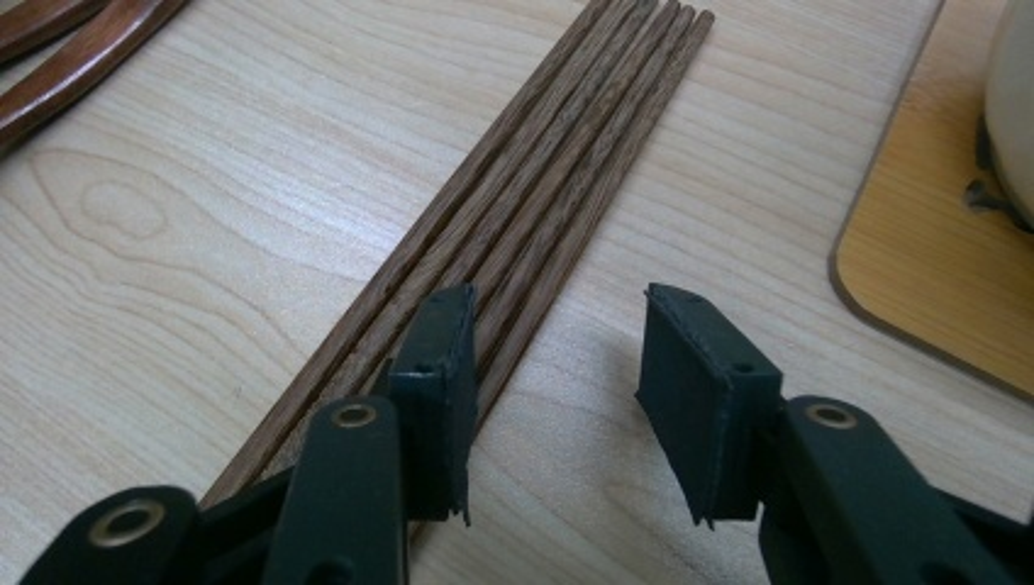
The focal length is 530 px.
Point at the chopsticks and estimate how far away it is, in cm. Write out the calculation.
Pixel: (535, 193)
Edge pixels: (414, 225), (540, 322)
Size in pixels = √((540 − 414)² + (322 − 225)²) = 159 px
Physical size ≈ 3.8 cm
Distance = focal length × physical size / size in pixels = 530 × 3.8 / 159 = 12.7 cm
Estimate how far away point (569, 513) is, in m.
0.107
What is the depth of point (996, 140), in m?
0.117
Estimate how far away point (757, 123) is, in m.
0.141
